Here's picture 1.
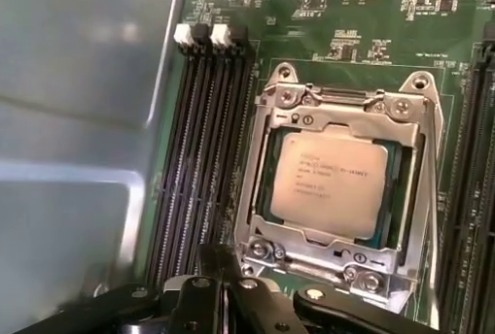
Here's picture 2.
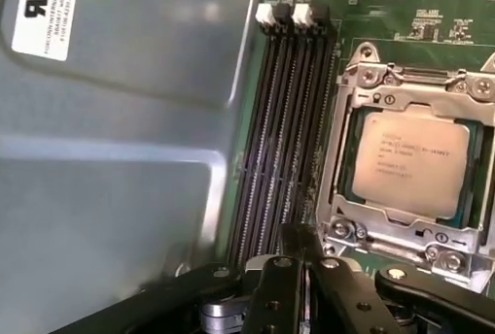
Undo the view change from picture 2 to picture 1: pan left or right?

Left

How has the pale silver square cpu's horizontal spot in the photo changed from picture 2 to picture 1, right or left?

Left

